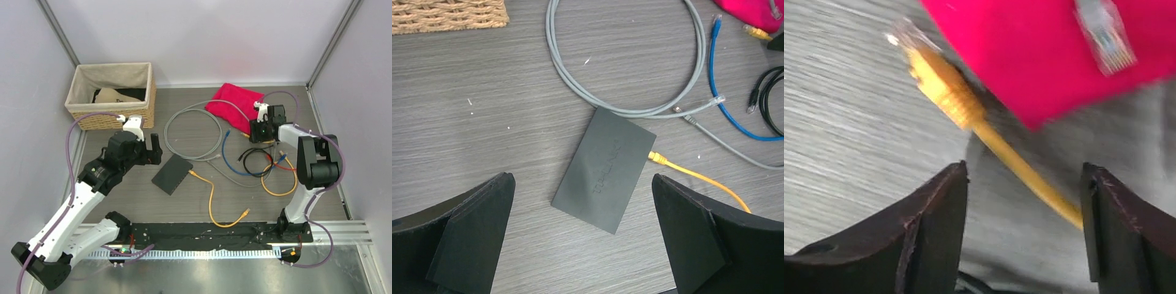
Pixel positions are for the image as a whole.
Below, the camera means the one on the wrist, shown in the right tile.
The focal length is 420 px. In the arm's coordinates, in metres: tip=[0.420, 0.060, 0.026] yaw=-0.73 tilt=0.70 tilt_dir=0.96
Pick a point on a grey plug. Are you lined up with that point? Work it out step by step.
Grey plug: at (1104, 40)
Where the gripper would land if lowered straight down: (1025, 172)
Error right in the image ≈ 0.025 m
Error up in the image ≈ 0.047 m
Image right, in the arm's axes = (cos(yaw), sin(yaw)) = (cos(-0.73), sin(-0.73)) = (0.745, -0.667)
Image up, in the arm's axes = (-sin(yaw), cos(yaw)) = (0.667, 0.745)
Move = error right * image right + error up * image up = 0.025 * (0.745, -0.667) + 0.047 * (0.667, 0.745) = (0.050, 0.018) m
New position = tip + move = (0.420, 0.060) + (0.050, 0.018) = (0.470, 0.078) m
Distance to move = sqrt(0.050^2 + 0.018^2) = 0.053 m
Lined up (within 0.02 m)? 0.053 >= 0.02, so no
